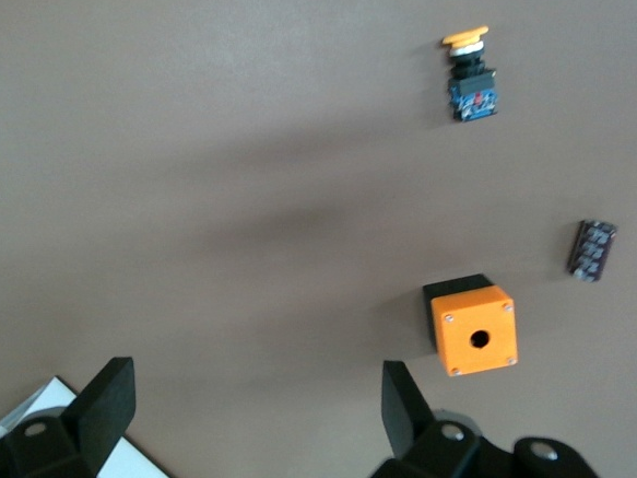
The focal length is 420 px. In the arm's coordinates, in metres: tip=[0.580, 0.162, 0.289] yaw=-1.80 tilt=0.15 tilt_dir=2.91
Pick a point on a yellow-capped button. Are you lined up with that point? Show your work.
Yellow-capped button: at (470, 74)
Where the gripper would land: (277, 200)
Offset right in the image ≈ 0.182 m
Offset up in the image ≈ 0.124 m
Image right, in the arm's axes = (cos(yaw), sin(yaw)) = (cos(-1.80), sin(-1.80)) = (-0.227, -0.974)
Image up, in the arm's axes = (-sin(yaw), cos(yaw)) = (0.974, -0.227)
Move = offset right × image right + offset up × image up = 0.182 × (-0.227, -0.974) + 0.124 × (0.974, -0.227) = (0.079, -0.205) m
Goal = tip + move = (0.580, 0.162) + (0.079, -0.205) = (0.659, -0.043) m
Distance to move = √(0.079² + (-0.205)²) = 0.220 m
Lined up (within 0.02 m)? 0.220 ≥ 0.02, so no
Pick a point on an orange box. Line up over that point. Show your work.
Orange box: at (473, 330)
Where the gripper would land: (277, 200)
Offset right in the image ≈ 0.199 m
Offset up in the image ≈ -0.125 m
Image right, in the arm's axes = (cos(yaw), sin(yaw)) = (cos(-1.80), sin(-1.80)) = (-0.227, -0.974)
Image up, in the arm's axes = (-sin(yaw), cos(yaw)) = (0.974, -0.227)
Move = offset right × image right + offset up × image up = 0.199 × (-0.227, -0.974) + (-0.125) × (0.974, -0.227) = (-0.167, -0.165) m
Goal = tip + move = (0.580, 0.162) + (-0.167, -0.165) = (0.413, -0.003) m
Distance to move = √((-0.167)² + (-0.165)²) = 0.235 m
Lined up before moving (within 0.02 m)? 0.235 ≥ 0.02, so no
